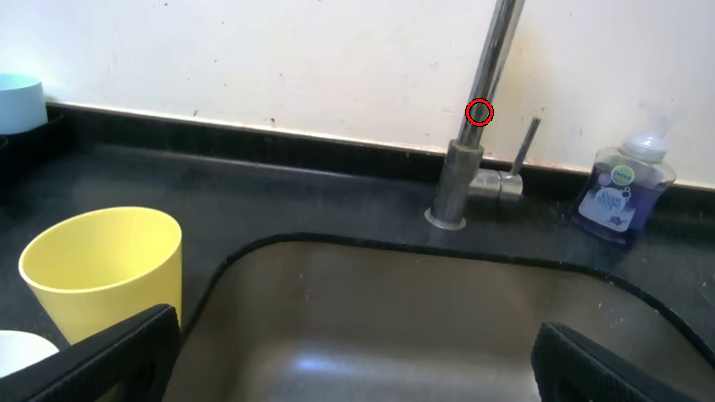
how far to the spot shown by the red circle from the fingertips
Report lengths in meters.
0.304 m.
